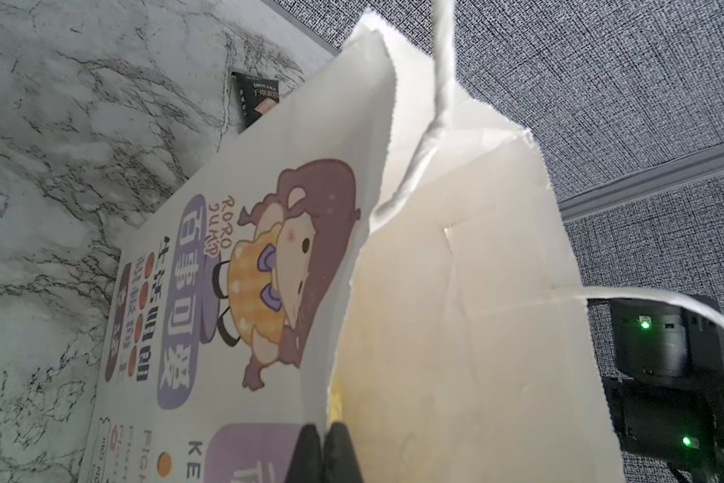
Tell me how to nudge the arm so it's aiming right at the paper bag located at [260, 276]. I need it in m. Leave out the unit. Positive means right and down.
-0.015, -0.009
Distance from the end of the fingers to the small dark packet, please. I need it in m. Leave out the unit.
0.385
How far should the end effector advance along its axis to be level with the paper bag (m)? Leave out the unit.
0.050
